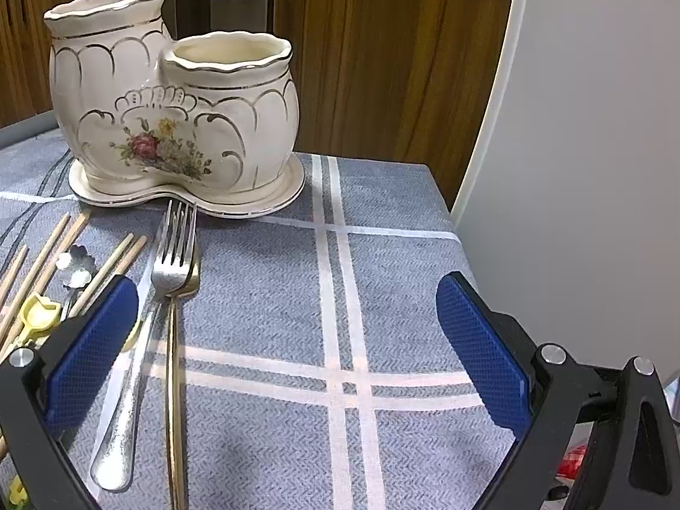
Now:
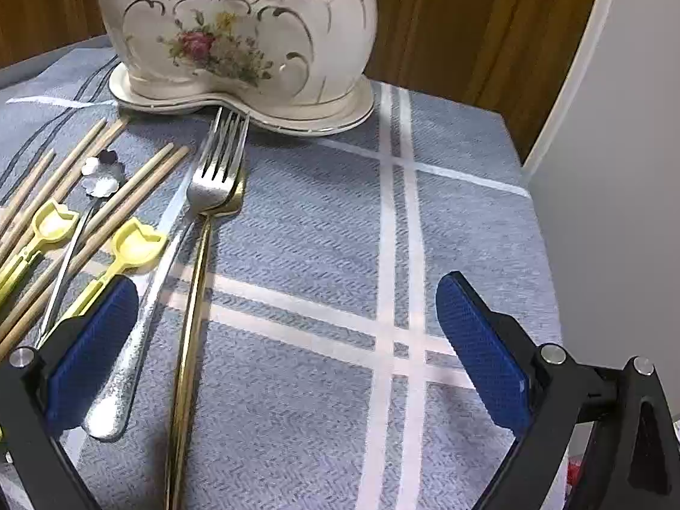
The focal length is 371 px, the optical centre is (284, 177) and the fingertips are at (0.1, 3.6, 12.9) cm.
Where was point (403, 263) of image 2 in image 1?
[342, 317]
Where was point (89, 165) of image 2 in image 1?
[63, 260]
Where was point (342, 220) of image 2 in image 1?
[286, 287]
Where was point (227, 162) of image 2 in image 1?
[182, 249]
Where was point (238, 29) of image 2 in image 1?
[179, 133]
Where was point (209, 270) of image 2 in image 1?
[180, 343]
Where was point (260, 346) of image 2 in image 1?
[231, 400]
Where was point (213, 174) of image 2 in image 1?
[171, 260]
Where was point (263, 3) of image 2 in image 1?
[198, 110]
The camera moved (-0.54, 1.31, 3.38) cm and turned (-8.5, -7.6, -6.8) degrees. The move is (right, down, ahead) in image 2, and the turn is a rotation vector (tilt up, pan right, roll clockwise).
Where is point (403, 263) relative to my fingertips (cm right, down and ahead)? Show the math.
In image 1: (342, 317)
Lens distortion: too large to triangulate
Depth by eye: about 17.2 cm
Right of the camera: about 5.8 cm
Down from the camera: about 4.2 cm
Offset = (right, down, depth) - fingertips = (5.8, 4.2, 17.2) - (0.1, 3.6, 12.9) = (5.7, 0.6, 4.3) cm
Is that point where the fingertips would close? no
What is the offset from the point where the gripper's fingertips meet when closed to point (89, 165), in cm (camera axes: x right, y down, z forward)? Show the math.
In image 1: (63, 260)
Lens distortion: too large to triangulate
Depth by eye: about 20.0 cm
Right of the camera: about -11.7 cm
Down from the camera: about -0.7 cm
Offset = (right, down, depth) - fingertips = (-11.7, -0.7, 20.0) - (0.1, 3.6, 12.9) = (-11.8, -4.3, 7.1) cm
Is that point where the fingertips would close? no
